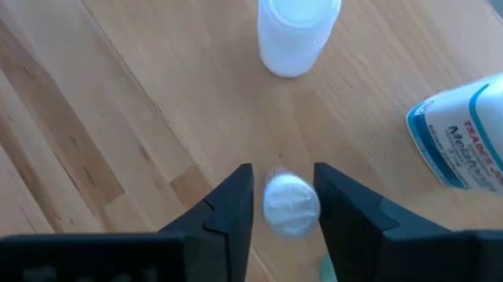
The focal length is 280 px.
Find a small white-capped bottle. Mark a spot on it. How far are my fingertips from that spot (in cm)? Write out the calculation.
Where the fingertips would meet: at (288, 174), depth ≈ 10.9 cm
Small white-capped bottle: at (291, 206), depth ≈ 8.6 cm
Ahead = object depth - fingertip depth = 8.6 - 10.9 = -2.3 cm
Right of the fingertips ≈ -0.1 cm
Down from the fingertips ≈ 0.6 cm
Straight-line distance = √(ahead² + right² + down²) = √((-2.3)² + (-0.1)² + 0.6²) = 2.4 cm
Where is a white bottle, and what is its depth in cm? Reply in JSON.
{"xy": [298, 20], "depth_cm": 10.5}
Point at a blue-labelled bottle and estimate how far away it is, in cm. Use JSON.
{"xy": [480, 134], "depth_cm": 10.6}
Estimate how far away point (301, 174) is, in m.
0.159
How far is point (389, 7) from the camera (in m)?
0.166
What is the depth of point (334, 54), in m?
0.164
